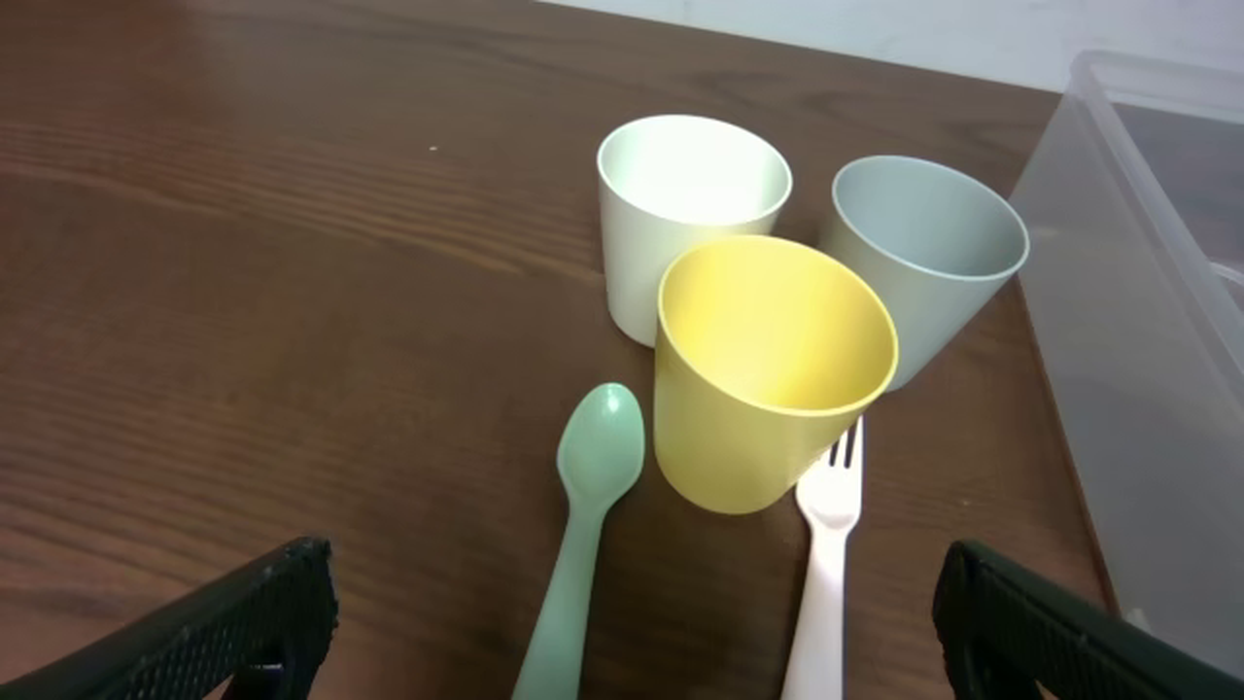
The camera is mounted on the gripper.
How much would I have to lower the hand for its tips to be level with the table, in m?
~0.125 m
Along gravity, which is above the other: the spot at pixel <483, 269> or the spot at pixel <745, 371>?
the spot at pixel <745, 371>
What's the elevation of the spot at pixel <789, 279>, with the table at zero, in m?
~0.071 m
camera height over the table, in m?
~0.218 m
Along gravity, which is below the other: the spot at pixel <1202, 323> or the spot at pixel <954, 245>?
the spot at pixel <954, 245>
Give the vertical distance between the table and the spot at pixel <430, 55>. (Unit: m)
~0.000 m
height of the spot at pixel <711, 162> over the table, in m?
~0.067 m
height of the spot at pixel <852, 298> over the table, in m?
~0.078 m
